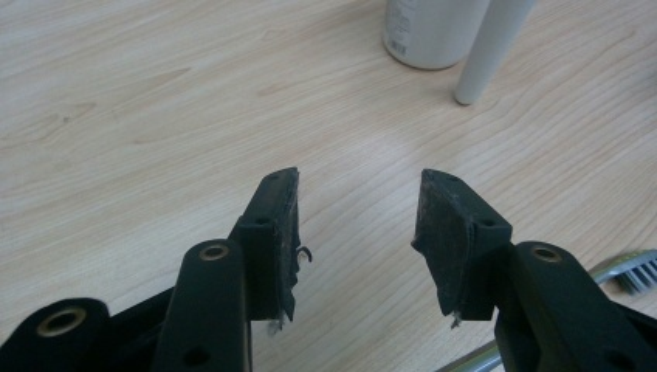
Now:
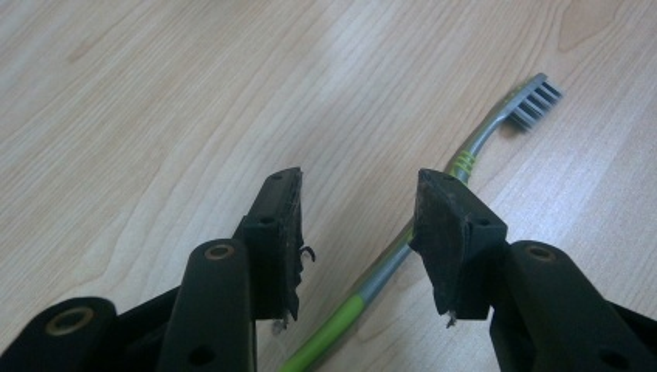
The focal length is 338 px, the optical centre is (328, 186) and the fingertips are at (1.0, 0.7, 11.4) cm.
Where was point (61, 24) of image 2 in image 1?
[262, 67]
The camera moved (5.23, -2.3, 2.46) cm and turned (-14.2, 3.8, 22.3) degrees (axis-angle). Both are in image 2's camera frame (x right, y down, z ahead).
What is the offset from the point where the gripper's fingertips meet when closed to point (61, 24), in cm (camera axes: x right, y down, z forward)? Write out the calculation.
In image 1: (262, 67)
Lens distortion: small
With the camera's turn undone = (262, 67) rotated by (14.2, -3.8, -22.3) degrees = (166, 6)
Disparity in x = 166 − 61 = 105 px
Pixels from centre = 166 − 328 = -162 px
Depth = (focal length × move right − pixels from centre × move ahead) ÷ disparity = (338 × 5.23 − (-162) × 2.46) ÷ 105 = (1767.74 − (-398.52)) ÷ 105 = 2166.26 ÷ 105 = 20.6 cm
Right of the camera ≈ -16.5 cm
Down from the camera ≈ -10.1 cm
From the fingertips = (right, down, depth) − fingertips = (-16.5, -10.1, 20.6) − (1.0, 0.7, 11.4) = (-17.5, -10.8, 9.2) cm
Between the fingers? no
